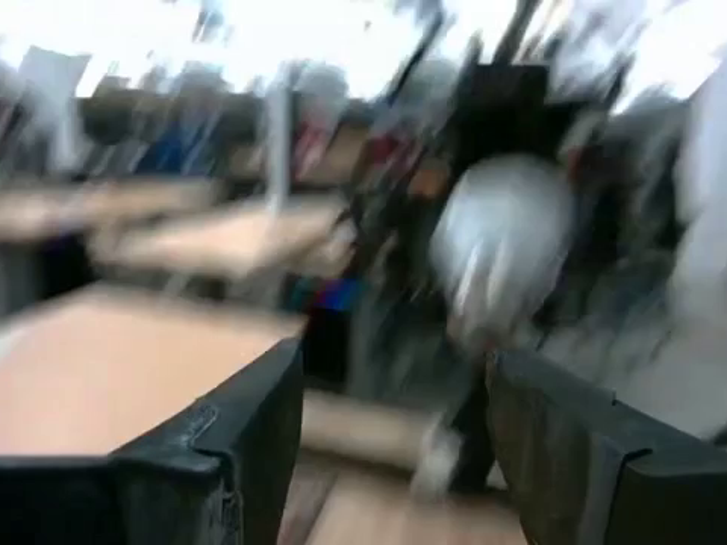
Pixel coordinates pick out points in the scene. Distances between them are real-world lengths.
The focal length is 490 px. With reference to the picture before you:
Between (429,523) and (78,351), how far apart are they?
3.135 feet

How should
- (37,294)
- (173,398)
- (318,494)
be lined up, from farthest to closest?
(37,294), (173,398), (318,494)

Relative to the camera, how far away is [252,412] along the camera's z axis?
7.0 centimetres

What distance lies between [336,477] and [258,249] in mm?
1808

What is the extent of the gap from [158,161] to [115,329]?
3554 millimetres

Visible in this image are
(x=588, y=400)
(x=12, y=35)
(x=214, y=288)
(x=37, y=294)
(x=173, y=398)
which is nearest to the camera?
(x=588, y=400)

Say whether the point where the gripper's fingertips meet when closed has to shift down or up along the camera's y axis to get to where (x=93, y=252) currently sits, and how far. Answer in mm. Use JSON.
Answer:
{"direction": "up", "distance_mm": 145}

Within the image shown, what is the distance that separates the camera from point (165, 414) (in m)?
0.948

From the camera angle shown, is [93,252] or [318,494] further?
[93,252]

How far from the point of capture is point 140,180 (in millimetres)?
4426

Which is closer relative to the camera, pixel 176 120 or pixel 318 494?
pixel 318 494

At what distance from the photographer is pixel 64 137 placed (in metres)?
4.038

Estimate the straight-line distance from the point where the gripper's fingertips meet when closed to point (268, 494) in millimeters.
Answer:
43

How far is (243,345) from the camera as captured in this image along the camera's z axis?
1.289 m

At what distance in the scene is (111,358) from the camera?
1166 mm

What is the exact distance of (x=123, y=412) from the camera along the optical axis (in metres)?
0.943

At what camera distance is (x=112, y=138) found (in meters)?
4.285

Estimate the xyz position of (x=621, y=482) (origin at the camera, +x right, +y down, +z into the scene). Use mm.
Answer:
(31, 25, 59)

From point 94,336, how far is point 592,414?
4.683 feet

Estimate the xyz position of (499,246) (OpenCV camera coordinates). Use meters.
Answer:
(0.075, -0.015, 0.275)

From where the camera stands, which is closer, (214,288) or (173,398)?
(173,398)

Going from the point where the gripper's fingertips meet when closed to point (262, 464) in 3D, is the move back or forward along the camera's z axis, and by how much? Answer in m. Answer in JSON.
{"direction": "back", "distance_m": 0.038}

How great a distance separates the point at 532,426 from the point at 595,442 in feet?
0.055

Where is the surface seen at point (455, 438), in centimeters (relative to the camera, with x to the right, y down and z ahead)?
(15.8, 28.8, 85.2)

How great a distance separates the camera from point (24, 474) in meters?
0.035

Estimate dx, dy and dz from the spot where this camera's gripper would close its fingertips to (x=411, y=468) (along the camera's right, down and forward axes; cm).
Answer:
(6.9, 29.6, 67.9)

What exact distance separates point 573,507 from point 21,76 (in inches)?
191.54
